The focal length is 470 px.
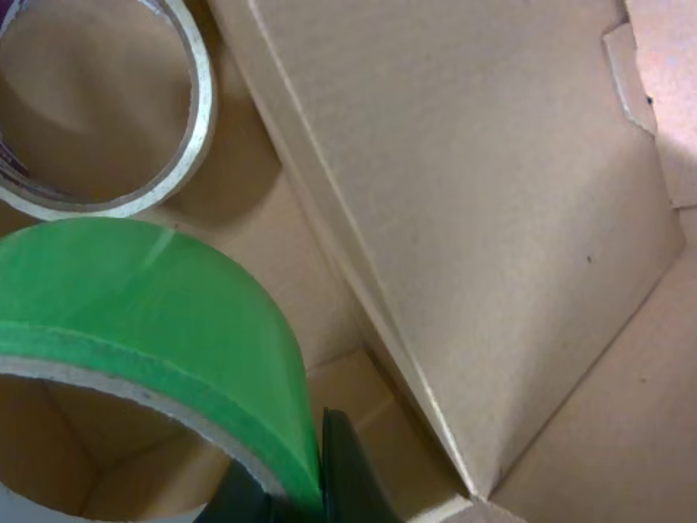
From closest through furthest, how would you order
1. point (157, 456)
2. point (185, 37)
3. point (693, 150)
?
point (185, 37)
point (693, 150)
point (157, 456)

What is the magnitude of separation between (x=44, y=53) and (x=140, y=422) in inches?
5.79

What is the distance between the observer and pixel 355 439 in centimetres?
7.9

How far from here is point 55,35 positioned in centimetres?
15.7

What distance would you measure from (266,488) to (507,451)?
0.078 metres

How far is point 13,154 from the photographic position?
15.9 cm

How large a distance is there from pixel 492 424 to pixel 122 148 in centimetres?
15.3

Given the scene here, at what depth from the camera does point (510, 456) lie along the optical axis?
12.1 centimetres

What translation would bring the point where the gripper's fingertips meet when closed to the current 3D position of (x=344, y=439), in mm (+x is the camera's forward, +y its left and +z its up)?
(-17, -9, 5)

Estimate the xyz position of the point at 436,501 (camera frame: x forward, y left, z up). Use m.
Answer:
(0.117, -0.021, -0.059)

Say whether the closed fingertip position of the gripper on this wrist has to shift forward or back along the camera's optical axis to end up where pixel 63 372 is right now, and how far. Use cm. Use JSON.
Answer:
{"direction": "back", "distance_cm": 4.2}

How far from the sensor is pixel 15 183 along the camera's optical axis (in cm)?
14.8

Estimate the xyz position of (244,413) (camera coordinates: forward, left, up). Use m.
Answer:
(0.061, 0.014, -0.020)

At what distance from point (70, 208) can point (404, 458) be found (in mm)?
133

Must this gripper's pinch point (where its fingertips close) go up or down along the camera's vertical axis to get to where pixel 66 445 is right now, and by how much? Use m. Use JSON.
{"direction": "down", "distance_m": 0.040}

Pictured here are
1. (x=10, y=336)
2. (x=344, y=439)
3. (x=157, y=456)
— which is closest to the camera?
(x=10, y=336)

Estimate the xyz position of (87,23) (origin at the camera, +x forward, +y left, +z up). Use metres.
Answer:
(0.159, 0.093, 0.085)

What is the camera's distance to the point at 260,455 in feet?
0.208

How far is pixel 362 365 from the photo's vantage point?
19.2 cm

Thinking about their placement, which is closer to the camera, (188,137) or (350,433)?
(350,433)

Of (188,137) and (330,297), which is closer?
(188,137)

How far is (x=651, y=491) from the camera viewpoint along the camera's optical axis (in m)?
0.105

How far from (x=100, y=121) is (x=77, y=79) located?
1.7cm

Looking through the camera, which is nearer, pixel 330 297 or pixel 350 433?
pixel 350 433

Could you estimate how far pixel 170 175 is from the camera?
0.484ft

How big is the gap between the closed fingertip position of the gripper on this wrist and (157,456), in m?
0.128

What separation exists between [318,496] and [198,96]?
0.123 meters
